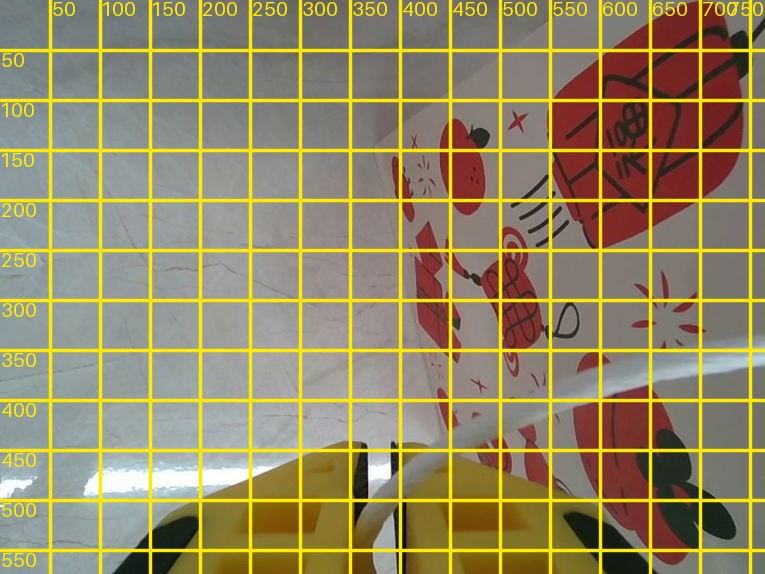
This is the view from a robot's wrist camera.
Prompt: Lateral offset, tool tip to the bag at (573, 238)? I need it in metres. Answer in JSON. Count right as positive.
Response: {"right_m": 0.054}

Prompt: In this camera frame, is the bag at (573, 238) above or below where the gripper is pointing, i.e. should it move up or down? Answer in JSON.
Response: {"estimate": "up"}

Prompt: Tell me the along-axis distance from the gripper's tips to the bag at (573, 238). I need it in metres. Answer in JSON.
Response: {"estimate_m": 0.054}

